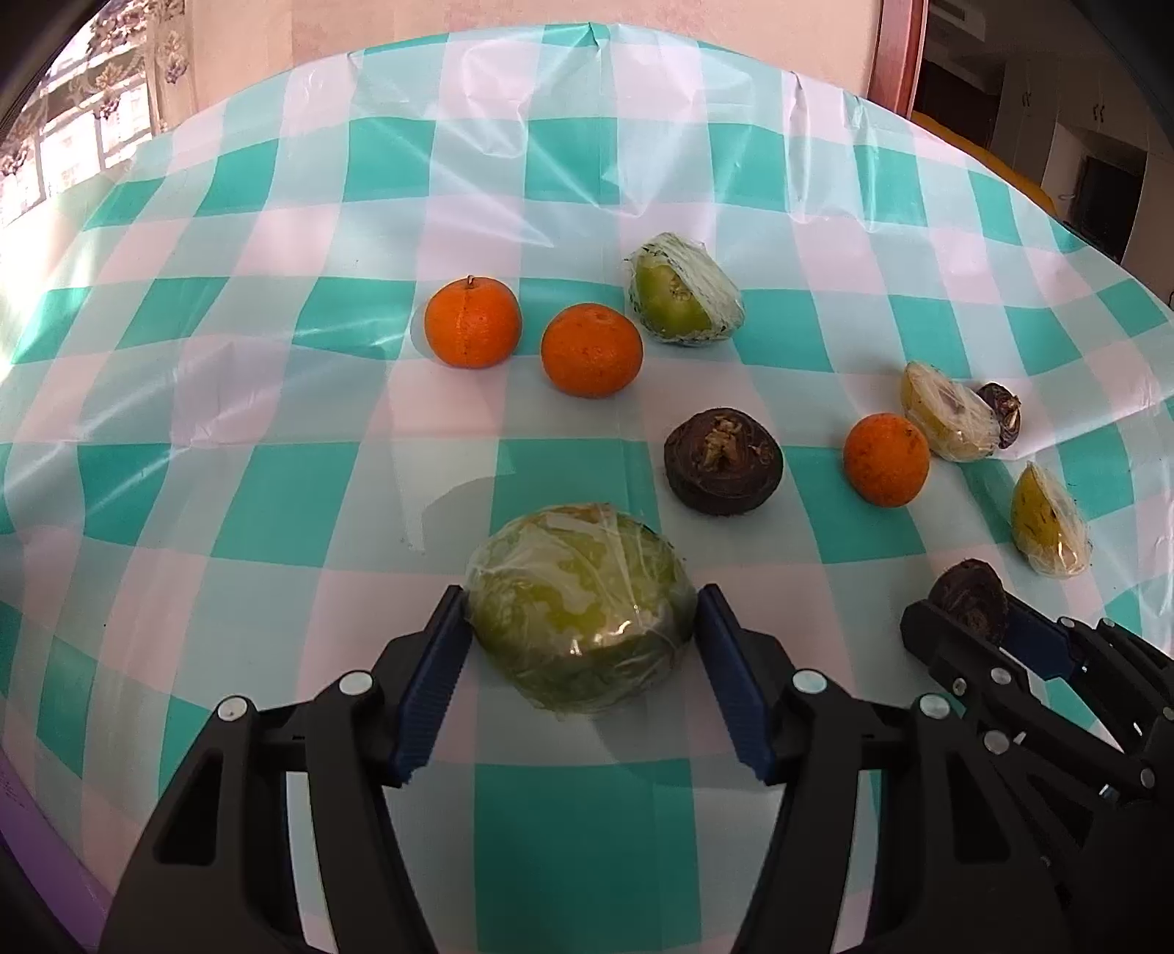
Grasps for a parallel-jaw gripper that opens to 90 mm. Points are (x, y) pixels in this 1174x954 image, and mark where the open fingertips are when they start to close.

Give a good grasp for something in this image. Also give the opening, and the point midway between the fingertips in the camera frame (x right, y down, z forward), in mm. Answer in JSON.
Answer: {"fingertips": [[528, 357], [657, 373]], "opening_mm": 56, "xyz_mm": [2, -50, 190]}

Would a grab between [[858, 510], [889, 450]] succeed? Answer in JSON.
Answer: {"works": true}

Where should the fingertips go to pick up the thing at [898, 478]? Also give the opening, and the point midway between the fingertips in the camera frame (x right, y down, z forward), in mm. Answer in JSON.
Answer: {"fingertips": [[821, 429], [929, 520]], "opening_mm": 62, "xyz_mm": [120, -3, 160]}

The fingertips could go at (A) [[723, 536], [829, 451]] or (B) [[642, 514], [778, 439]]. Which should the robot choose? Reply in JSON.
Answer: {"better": "B", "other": "slips"}

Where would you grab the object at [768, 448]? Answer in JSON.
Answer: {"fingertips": [[637, 437], [800, 508]]}

